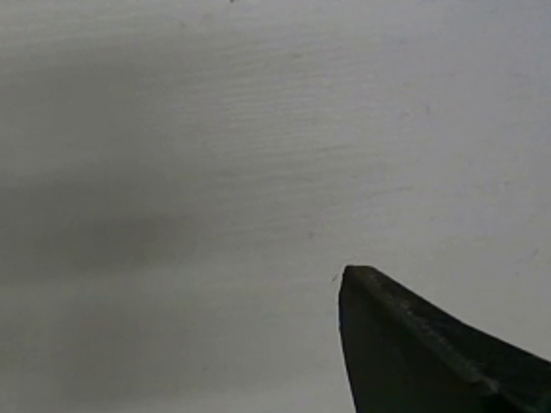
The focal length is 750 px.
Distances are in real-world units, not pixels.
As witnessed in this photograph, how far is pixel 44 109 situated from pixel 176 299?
83 millimetres

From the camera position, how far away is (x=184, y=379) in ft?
0.923

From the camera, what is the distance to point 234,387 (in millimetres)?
288

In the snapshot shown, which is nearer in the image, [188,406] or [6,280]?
[6,280]

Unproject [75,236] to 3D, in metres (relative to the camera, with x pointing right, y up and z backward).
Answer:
(-0.068, -0.010, -0.249)

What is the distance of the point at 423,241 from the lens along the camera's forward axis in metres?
0.281

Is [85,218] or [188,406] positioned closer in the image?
[85,218]

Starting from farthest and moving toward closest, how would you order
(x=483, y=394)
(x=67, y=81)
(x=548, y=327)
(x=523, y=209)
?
(x=548, y=327), (x=523, y=209), (x=67, y=81), (x=483, y=394)

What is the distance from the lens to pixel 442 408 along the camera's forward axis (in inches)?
3.95

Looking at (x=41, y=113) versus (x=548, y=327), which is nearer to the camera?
(x=41, y=113)

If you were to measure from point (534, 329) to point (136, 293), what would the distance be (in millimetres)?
155

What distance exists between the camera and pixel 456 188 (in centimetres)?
27.5

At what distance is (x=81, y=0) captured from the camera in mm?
220

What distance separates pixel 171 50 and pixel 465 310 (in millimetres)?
150

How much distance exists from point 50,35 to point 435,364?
0.544ft

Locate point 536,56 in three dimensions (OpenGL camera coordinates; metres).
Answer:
(0.085, 0.050, -0.262)

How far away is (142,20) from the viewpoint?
227 millimetres

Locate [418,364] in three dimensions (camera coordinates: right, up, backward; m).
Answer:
(0.019, -0.022, -0.109)

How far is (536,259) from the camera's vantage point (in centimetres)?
29.5

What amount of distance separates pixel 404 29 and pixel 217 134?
68mm

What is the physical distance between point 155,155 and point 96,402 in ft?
0.329

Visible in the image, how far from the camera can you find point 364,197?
268mm

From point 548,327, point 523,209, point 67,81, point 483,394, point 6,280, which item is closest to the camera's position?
point 483,394
